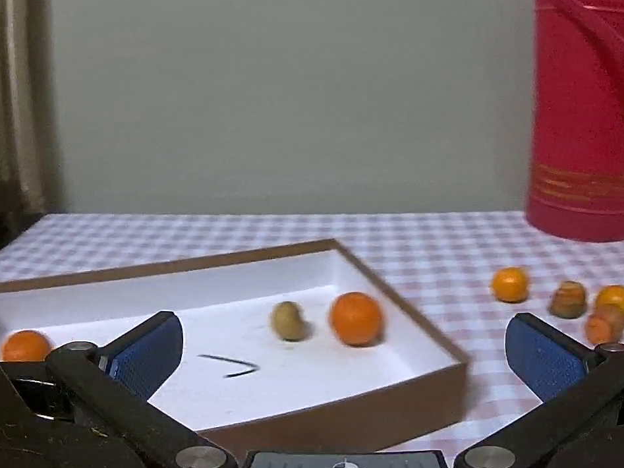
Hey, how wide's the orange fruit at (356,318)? 37 millimetres
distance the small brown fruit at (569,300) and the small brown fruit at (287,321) 226 millimetres
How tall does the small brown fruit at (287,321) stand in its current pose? 29 millimetres
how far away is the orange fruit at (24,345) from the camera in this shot 269 millimetres
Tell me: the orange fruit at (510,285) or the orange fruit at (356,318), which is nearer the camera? the orange fruit at (356,318)
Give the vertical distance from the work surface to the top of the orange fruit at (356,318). 35 millimetres
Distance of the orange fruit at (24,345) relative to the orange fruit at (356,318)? 235 millimetres
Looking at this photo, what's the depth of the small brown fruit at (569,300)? 368 millimetres
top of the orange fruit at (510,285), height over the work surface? 24 millimetres
